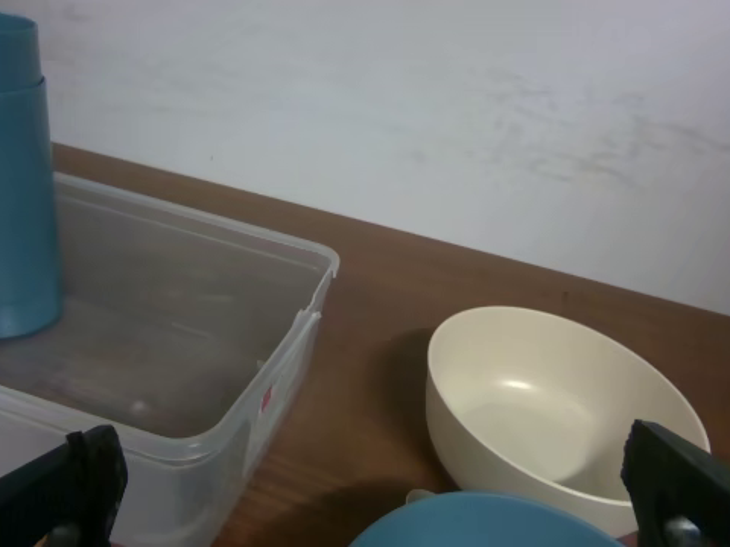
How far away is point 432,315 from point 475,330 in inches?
4.53

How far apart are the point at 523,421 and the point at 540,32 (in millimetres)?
388

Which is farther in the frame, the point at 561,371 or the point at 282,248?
the point at 561,371

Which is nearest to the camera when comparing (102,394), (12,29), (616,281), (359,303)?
(12,29)

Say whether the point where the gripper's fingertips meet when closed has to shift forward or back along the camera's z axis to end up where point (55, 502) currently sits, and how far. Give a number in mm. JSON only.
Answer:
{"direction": "back", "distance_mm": 20}

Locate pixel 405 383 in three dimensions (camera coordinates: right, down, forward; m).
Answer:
(0.031, 0.086, 0.384)

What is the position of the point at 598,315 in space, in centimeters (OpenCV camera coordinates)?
(25.5, 4.6, 53.7)

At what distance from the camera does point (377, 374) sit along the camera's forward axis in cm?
38.7

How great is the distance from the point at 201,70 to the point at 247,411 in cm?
53.0

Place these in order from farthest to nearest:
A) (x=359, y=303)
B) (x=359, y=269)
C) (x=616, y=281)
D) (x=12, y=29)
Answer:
(x=616, y=281)
(x=359, y=269)
(x=359, y=303)
(x=12, y=29)

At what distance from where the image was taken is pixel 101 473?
86mm

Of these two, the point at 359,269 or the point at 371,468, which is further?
the point at 359,269

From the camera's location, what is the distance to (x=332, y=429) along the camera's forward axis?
0.330 m

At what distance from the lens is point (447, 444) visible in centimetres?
28.2

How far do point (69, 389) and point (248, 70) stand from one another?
0.424 m

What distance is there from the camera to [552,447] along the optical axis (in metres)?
0.348

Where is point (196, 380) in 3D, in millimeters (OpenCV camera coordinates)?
(-117, 75, 343)

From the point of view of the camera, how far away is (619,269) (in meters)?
0.595

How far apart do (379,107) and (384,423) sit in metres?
0.376

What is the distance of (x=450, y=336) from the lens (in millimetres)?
345

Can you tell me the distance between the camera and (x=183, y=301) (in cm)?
37.1

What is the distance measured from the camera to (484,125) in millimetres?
555

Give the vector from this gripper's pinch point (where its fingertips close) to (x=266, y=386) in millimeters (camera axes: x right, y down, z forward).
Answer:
(-42, 15, 121)

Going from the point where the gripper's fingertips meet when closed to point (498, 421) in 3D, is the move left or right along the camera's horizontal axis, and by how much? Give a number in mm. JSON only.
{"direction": "right", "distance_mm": 98}

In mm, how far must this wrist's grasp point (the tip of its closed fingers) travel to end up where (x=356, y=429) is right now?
249

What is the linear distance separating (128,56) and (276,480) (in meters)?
0.570
